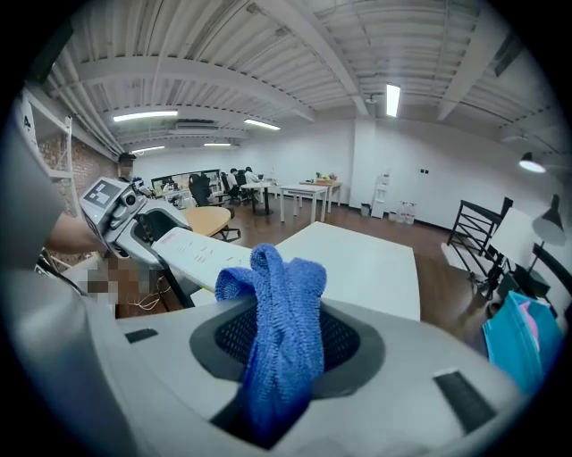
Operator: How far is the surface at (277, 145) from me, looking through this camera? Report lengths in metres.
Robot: 4.562
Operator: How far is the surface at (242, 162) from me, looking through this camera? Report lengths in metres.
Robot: 5.578
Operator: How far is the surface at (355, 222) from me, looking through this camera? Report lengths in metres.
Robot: 2.925
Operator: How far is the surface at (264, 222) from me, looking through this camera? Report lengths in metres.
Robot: 2.974
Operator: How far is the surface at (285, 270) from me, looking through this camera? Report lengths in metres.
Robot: 0.079
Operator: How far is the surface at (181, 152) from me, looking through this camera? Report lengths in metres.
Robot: 4.082
